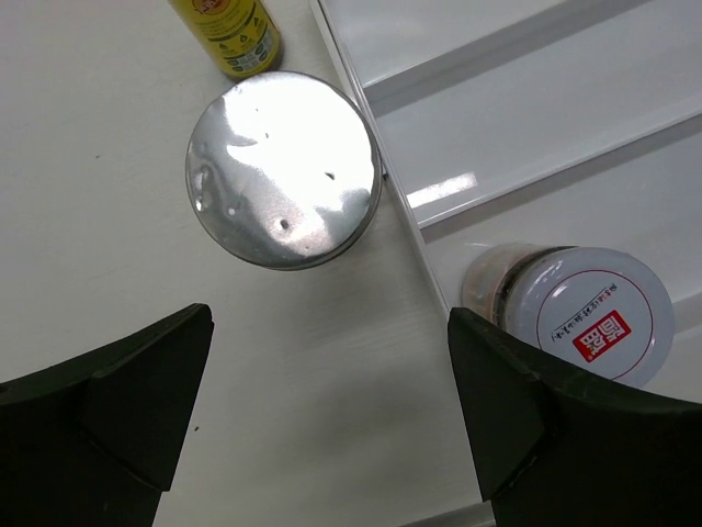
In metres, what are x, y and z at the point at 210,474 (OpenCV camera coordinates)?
(-0.088, 0.138, 0.284)

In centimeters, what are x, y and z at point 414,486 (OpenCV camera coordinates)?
(4.6, 14.0, 27.4)

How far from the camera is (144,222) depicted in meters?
0.28

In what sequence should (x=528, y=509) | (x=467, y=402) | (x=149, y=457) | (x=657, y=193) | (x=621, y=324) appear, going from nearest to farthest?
(x=528, y=509), (x=149, y=457), (x=467, y=402), (x=621, y=324), (x=657, y=193)

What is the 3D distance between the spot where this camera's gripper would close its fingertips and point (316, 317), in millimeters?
126

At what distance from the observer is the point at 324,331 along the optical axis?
0.898 feet

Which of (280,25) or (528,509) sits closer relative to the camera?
(528,509)

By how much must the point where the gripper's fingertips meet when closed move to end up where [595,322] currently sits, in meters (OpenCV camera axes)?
(0.102, 0.004, 0.014)

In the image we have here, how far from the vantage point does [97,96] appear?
0.28 m

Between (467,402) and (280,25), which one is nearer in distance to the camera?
(467,402)

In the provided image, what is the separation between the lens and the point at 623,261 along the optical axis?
0.16 metres

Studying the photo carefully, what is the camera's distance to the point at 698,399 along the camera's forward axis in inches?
10.17

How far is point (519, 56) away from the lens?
251mm

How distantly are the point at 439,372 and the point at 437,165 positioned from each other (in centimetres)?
12.8

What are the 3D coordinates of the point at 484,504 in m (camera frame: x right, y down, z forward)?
(0.091, 0.152, 0.273)

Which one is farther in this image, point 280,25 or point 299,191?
point 280,25

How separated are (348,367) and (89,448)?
202 mm

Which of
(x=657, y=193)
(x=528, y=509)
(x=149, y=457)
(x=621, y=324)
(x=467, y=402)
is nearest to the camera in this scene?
(x=528, y=509)

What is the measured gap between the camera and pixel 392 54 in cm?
25.5

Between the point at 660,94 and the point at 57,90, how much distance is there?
0.37 meters

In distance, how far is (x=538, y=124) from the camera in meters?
0.25

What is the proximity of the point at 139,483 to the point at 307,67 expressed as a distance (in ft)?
0.80

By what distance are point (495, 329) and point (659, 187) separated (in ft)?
0.68

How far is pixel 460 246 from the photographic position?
26.0cm

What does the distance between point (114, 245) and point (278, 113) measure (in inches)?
8.23

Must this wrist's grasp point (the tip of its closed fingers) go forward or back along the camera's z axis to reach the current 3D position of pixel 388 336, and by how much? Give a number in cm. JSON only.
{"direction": "forward", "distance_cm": 12.1}

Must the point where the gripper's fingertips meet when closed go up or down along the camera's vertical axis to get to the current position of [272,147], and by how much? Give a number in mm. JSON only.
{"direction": "up", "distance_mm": 51}
